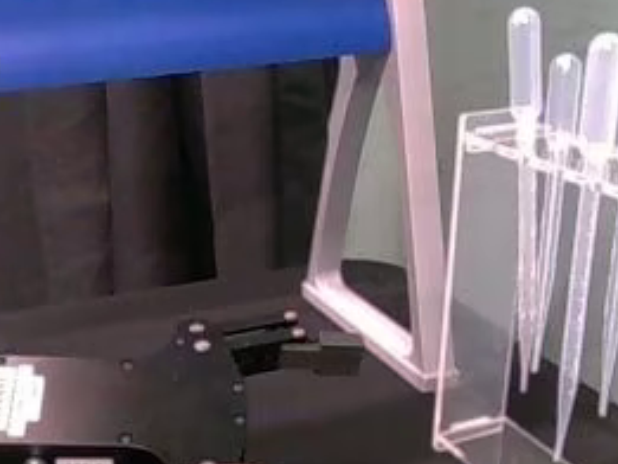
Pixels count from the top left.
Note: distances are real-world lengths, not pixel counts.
distance from point (162, 13) to point (522, 334) is roughly 10.2 in
In this image, the depth of point (13, 221) is roughly 43.2 in.
The estimated distance from point (195, 294) to point (13, 221) is 18.0 in.
